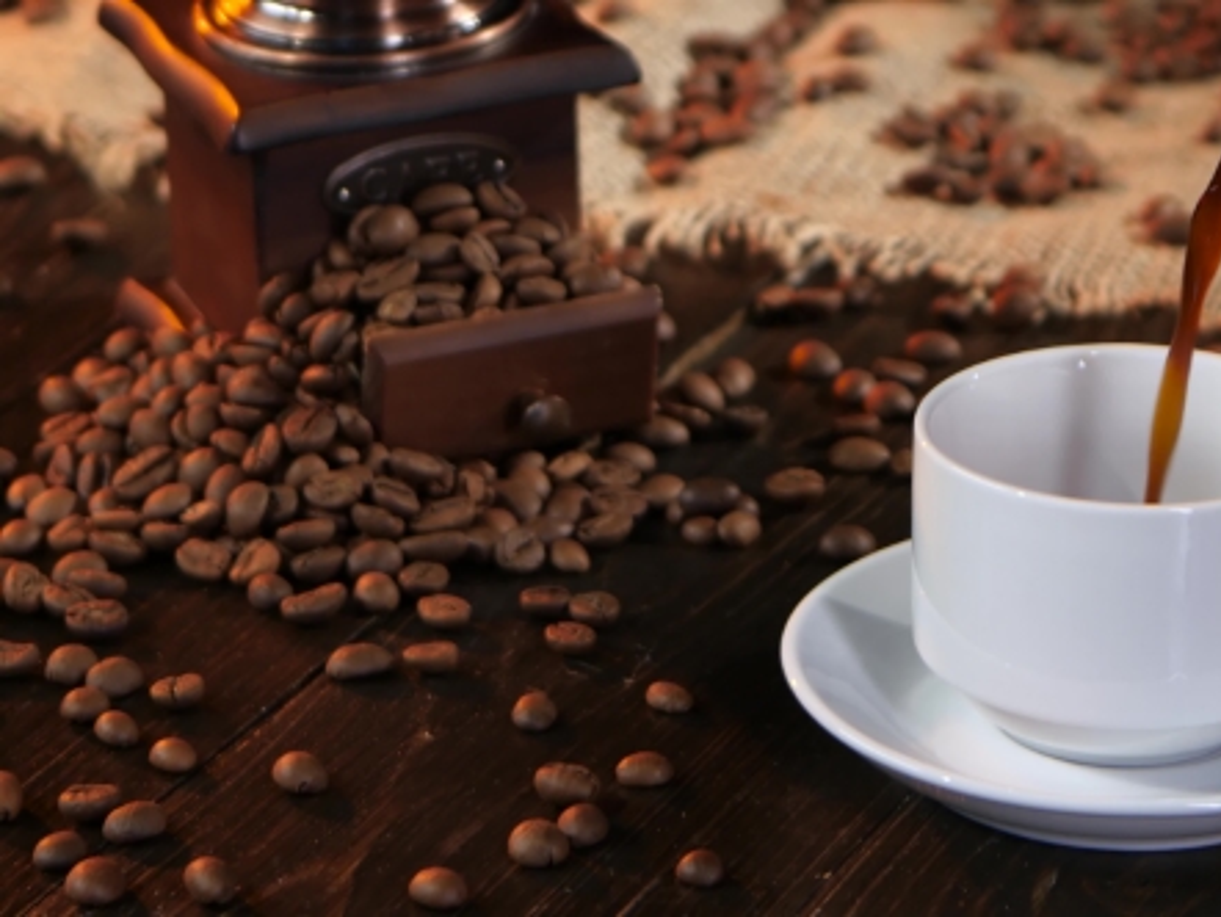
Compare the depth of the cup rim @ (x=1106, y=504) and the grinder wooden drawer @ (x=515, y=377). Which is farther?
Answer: the grinder wooden drawer
